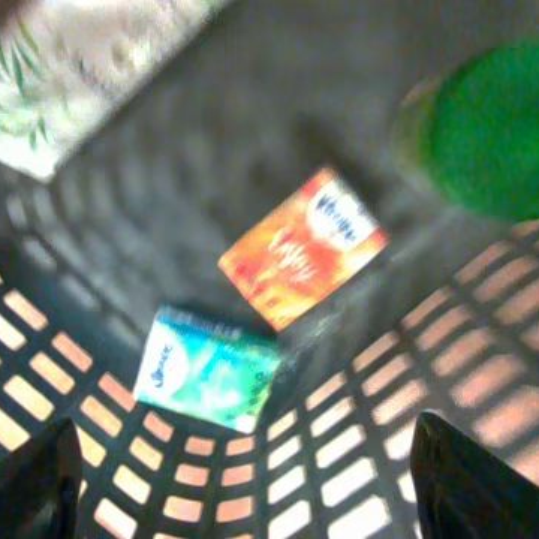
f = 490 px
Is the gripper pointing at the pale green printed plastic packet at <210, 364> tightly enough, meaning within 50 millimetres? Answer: no
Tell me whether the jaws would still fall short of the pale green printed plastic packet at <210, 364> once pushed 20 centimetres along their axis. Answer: no
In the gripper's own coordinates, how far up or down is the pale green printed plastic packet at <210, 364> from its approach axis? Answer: 93 millimetres down
